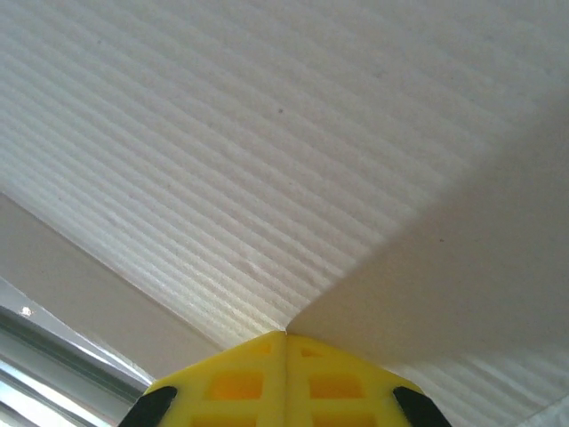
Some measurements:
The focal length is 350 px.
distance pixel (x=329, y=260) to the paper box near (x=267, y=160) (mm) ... 27
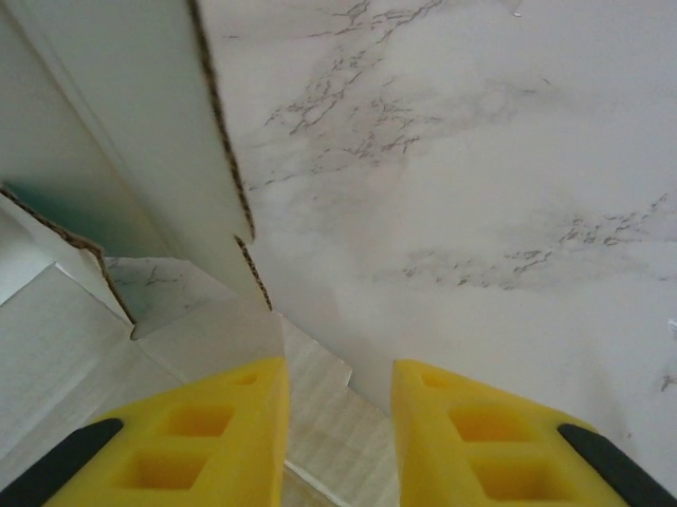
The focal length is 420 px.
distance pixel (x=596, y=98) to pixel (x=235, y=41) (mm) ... 134
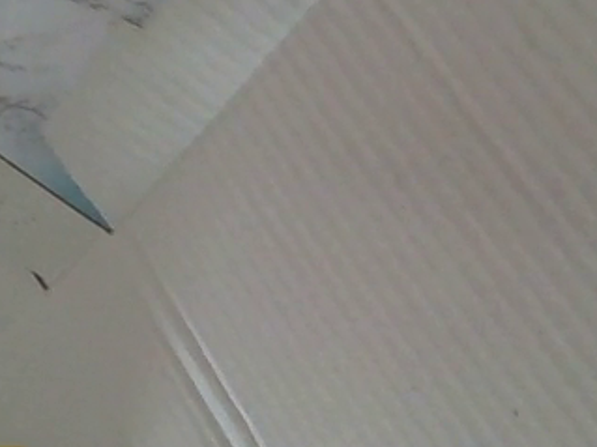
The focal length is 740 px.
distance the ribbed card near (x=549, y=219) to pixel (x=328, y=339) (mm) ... 51
